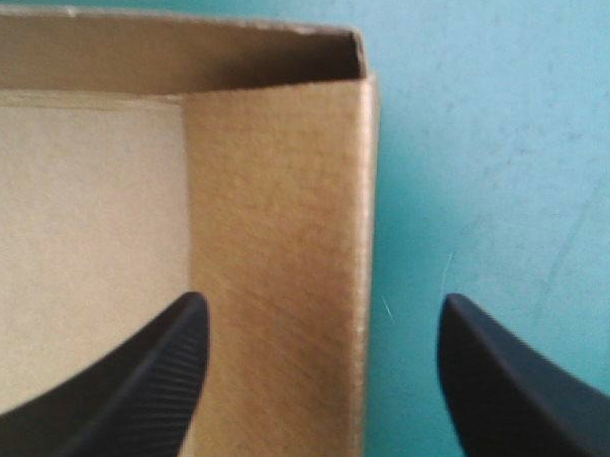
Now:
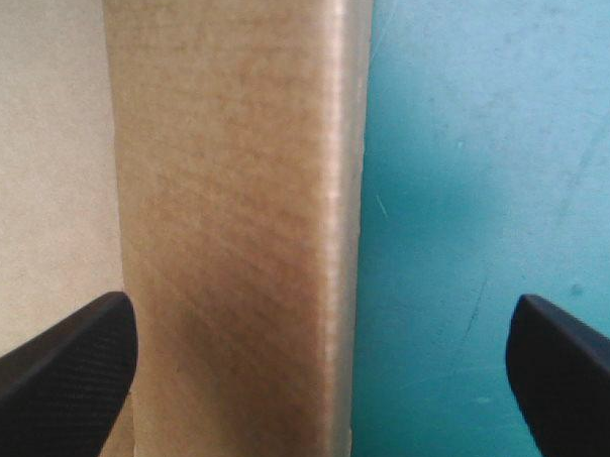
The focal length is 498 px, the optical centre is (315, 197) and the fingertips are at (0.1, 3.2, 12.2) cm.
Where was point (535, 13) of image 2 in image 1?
[508, 153]
